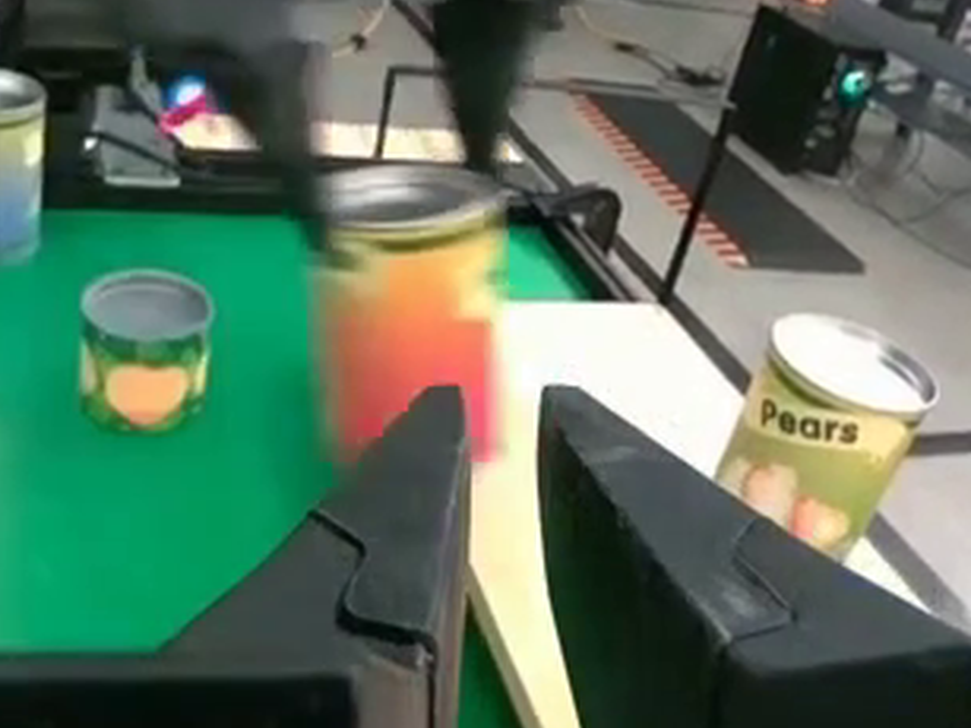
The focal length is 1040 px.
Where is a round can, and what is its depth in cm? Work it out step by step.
Pixel: (846, 394)
Opposite edges: (751, 389), (896, 466)
Apparent size = sqrt((896 - 751)**2 + (466 - 389)**2) = 164 px
Actual size ~ 6.1 cm
Depth = focal length * actual size / apparent size = 1040 * 6.1 / 164 = 38.7 cm
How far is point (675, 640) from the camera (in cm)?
6.7
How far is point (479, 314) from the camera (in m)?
0.353
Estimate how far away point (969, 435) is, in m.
2.307
